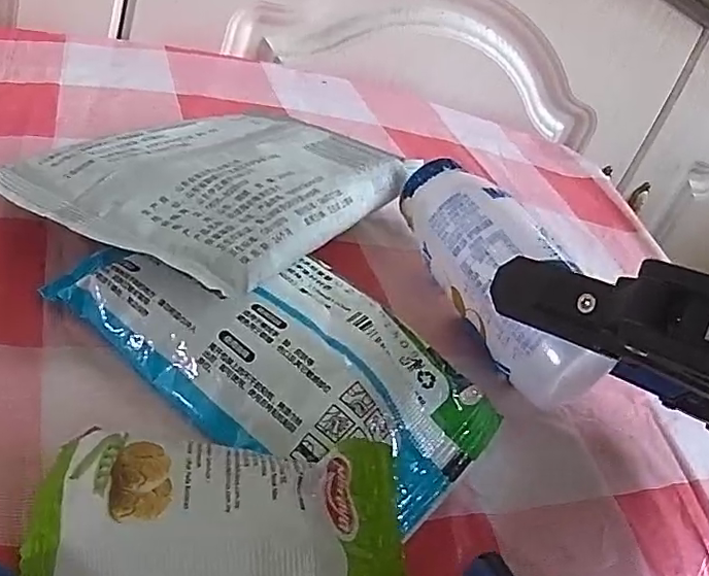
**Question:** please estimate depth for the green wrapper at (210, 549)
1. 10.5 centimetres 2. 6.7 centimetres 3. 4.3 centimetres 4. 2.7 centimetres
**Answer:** 1. 10.5 centimetres

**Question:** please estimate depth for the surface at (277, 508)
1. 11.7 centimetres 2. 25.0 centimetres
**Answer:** 1. 11.7 centimetres

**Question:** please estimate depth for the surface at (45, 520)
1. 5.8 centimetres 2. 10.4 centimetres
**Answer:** 2. 10.4 centimetres

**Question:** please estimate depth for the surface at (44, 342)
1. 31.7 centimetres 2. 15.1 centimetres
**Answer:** 2. 15.1 centimetres

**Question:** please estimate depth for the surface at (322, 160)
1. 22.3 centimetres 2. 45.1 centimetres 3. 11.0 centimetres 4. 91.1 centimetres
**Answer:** 1. 22.3 centimetres

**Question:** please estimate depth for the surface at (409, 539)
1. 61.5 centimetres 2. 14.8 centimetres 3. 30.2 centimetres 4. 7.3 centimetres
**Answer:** 2. 14.8 centimetres

